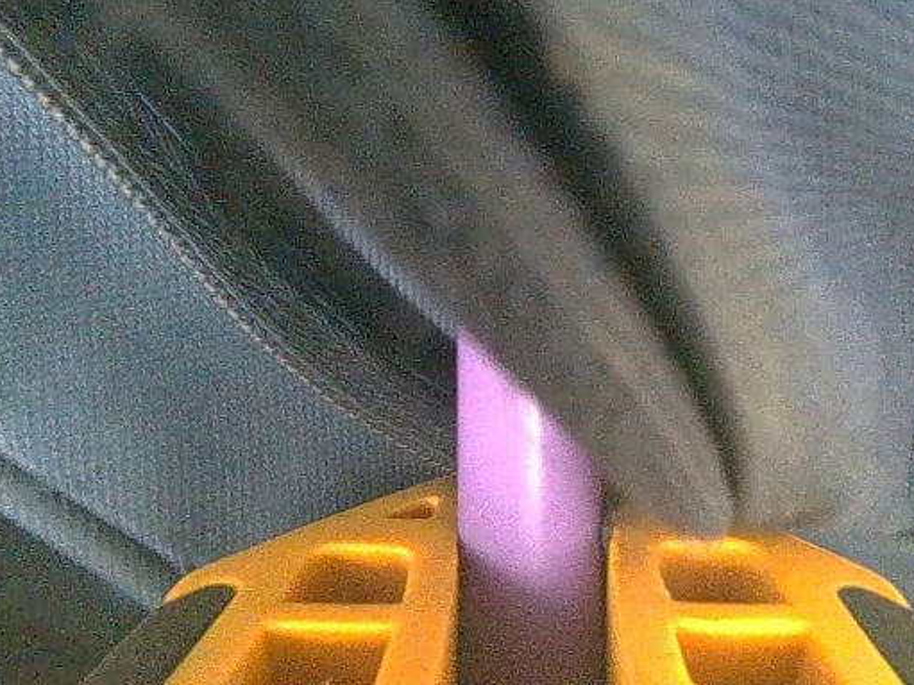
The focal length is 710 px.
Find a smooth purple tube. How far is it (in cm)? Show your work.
Pixel: (532, 617)
Endpoints: (458, 509), (600, 509)
Span in pixels = 600 − 458 = 142 px
Real span ≈ 1.4 cm
Depth = focal length × real span ÷ span in pixels = 710 × 1.4 ÷ 142 = 7.0 cm
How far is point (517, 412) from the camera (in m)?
0.067
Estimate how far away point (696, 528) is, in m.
0.073
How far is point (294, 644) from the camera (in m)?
0.059
